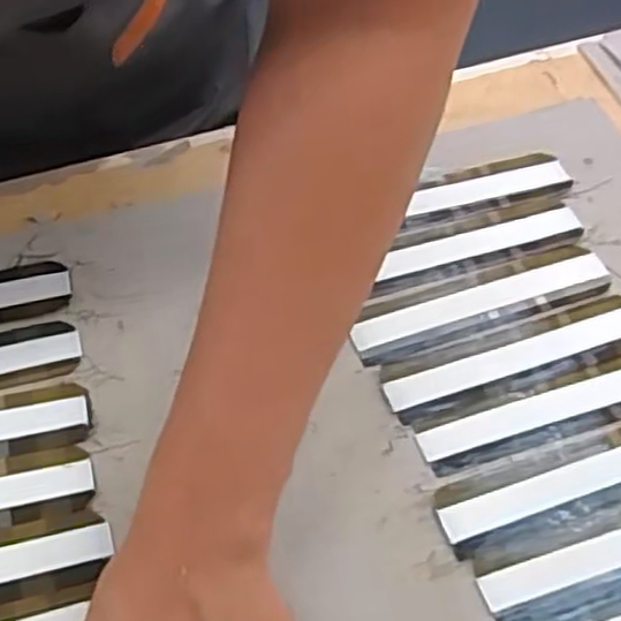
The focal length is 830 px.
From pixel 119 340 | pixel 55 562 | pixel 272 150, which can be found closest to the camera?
pixel 272 150

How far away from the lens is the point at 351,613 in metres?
0.354

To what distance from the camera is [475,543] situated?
37.3cm

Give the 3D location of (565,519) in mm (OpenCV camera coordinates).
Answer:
(111, 92, 384)

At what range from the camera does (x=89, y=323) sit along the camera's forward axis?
1.346 feet

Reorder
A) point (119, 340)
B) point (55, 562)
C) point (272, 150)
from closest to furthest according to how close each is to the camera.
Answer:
point (272, 150)
point (55, 562)
point (119, 340)

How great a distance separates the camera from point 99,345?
0.405m

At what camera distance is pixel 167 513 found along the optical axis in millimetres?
309

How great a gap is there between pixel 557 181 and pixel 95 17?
0.269 metres

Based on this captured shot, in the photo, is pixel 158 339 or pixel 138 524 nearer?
pixel 138 524

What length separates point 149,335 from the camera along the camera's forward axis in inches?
16.15

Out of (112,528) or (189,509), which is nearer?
(189,509)

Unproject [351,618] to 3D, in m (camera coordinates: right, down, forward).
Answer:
(0.017, 0.128, 0.353)

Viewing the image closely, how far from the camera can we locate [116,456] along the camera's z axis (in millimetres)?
378

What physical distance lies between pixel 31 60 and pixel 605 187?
0.319 metres

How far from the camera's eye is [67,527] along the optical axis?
356mm

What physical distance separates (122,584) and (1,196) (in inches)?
9.28

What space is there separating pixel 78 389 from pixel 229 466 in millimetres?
122

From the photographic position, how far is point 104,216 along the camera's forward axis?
0.447 m

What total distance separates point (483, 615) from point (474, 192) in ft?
0.746

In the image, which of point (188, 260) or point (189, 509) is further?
point (188, 260)

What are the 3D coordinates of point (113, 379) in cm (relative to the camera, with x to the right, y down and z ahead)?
(-9.6, 3.4, 39.6)

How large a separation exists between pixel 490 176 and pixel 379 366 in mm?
142
